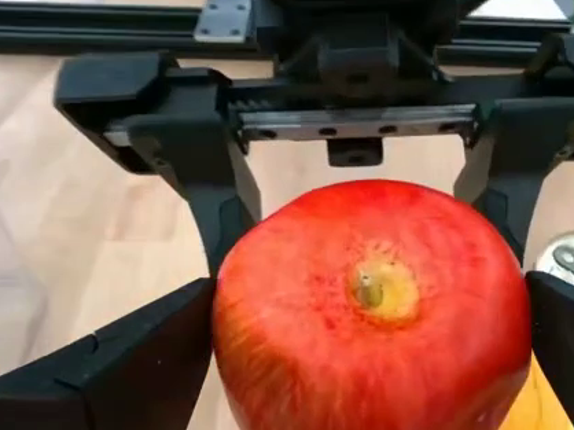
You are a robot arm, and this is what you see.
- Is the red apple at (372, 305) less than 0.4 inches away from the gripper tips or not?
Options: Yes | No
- No
